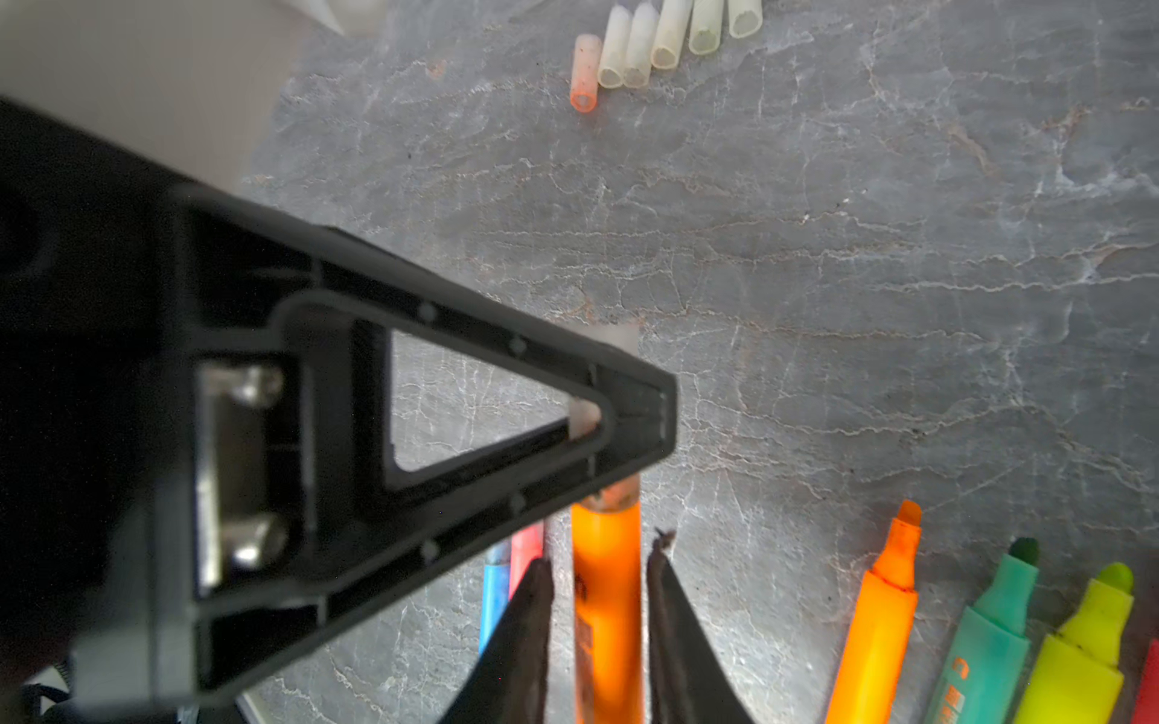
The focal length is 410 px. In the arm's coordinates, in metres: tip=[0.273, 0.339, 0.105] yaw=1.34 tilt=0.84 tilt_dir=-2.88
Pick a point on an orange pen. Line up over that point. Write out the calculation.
Orange pen: pixel (887, 601)
Going straight down, the gripper lands at: (589, 581)
Offset right in the image: about 0.064 m
Offset up in the image: about -0.019 m
Image right, in the arm's axes = (cos(yaw), sin(yaw)) = (cos(1.34), sin(1.34)) = (0.229, 0.973)
Image up, in the arm's axes = (-sin(yaw), cos(yaw)) = (-0.973, 0.229)
Move = offset right * image right + offset up * image up = 0.064 * (0.229, 0.973) + (-0.019) * (-0.973, 0.229) = (0.033, 0.058) m
New position = tip + move = (0.273, 0.339) + (0.033, 0.058) = (0.306, 0.397) m
Distance to move = sqrt(0.033^2 + 0.058^2) = 0.067 m
Lined up already (within 0.02 m)? 0.067 >= 0.02, so no
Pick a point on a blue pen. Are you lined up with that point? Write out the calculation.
Blue pen: pixel (497, 571)
Going straight down, the gripper lands at: (589, 581)
Offset right in the image: about -0.093 m
Offset up in the image: about -0.024 m, ignoring height (the point only appears above the landing spot because of the viewpoint)
Image right, in the arm's axes = (cos(yaw), sin(yaw)) = (cos(1.34), sin(1.34)) = (0.229, 0.973)
Image up, in the arm's axes = (-sin(yaw), cos(yaw)) = (-0.973, 0.229)
Move = offset right * image right + offset up * image up = -0.093 * (0.229, 0.973) + (-0.024) * (-0.973, 0.229) = (0.002, -0.096) m
New position = tip + move = (0.273, 0.339) + (0.002, -0.096) = (0.275, 0.243) m
Distance to move = sqrt(0.002^2 + (-0.096)^2) = 0.096 m
Lined up (within 0.02 m)? 0.096 >= 0.02, so no
